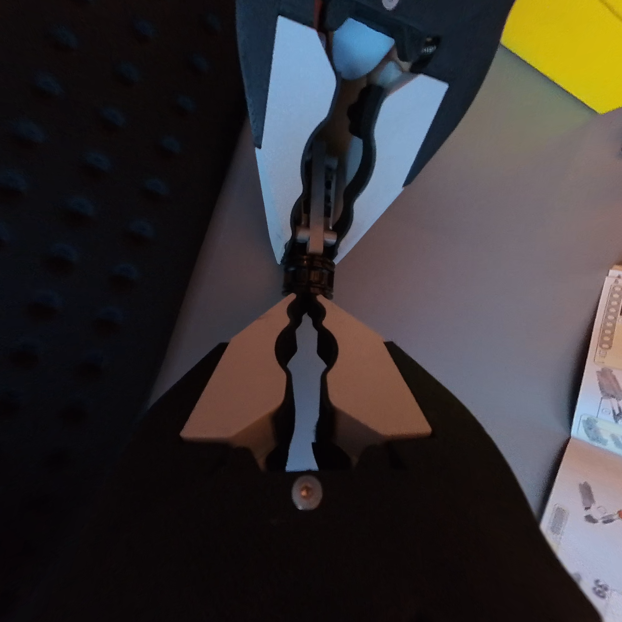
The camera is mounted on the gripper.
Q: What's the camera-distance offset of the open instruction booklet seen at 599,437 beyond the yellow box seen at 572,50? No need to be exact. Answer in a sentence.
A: From the viewpoint, the open instruction booklet seen at 599,437 is farther than the yellow box seen at 572,50 by approximately 4 centimetres.
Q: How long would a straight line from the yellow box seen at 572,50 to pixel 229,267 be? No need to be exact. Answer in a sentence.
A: The Euclidean distance from the yellow box seen at 572,50 to pixel 229,267 measures 31 centimetres.
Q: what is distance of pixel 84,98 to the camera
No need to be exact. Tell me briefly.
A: The distance from the camera to pixel 84,98 is 11 centimetres.
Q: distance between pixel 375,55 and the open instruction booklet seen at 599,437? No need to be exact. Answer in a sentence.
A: The segment joining pixel 375,55 and the open instruction booklet seen at 599,437 has a length of 36 centimetres.
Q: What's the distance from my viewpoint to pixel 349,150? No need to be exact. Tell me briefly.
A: Pixel 349,150 is at a depth of 17 centimetres.
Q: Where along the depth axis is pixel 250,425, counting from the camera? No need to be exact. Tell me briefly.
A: The camera sees pixel 250,425 at a depth of 7 centimetres.
